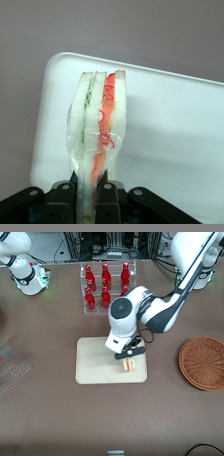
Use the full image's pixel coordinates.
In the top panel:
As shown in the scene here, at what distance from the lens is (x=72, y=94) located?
31.8cm

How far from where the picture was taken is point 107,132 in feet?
0.435

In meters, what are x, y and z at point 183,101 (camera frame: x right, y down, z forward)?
(0.123, -0.019, 0.312)

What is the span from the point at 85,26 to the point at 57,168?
25.9 centimetres

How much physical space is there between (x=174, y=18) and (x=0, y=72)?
0.313 meters

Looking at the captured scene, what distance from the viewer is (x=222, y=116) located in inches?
12.33

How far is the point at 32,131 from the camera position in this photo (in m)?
0.330

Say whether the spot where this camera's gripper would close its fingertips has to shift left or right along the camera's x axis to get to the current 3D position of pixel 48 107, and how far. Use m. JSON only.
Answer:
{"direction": "left", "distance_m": 0.097}

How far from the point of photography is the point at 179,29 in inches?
11.79

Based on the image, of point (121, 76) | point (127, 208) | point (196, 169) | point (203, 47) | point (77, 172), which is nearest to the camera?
point (127, 208)

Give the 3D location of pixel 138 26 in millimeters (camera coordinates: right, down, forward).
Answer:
(42, -142, 301)

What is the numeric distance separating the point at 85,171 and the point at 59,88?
223mm

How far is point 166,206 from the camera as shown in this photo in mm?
96

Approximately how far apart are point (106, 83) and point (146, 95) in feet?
0.550

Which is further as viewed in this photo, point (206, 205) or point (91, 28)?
point (206, 205)

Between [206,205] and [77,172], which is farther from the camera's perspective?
[206,205]

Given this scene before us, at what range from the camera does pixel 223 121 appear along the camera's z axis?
31.4 centimetres

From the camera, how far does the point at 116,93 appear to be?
0.492 ft

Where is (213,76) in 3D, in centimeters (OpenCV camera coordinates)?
(16.9, -5.9, 30.6)

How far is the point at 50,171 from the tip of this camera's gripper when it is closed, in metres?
0.208

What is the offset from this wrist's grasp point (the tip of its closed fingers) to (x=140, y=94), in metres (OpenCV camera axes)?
(0.066, -0.085, 0.152)

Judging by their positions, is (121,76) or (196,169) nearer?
(121,76)

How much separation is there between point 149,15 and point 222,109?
7.78 inches

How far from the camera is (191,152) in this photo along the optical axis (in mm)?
322

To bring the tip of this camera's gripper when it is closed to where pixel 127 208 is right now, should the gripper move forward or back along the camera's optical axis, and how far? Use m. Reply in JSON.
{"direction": "back", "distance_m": 0.056}

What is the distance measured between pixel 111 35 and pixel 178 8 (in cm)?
11.4

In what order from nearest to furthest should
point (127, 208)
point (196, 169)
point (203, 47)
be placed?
point (127, 208), point (203, 47), point (196, 169)
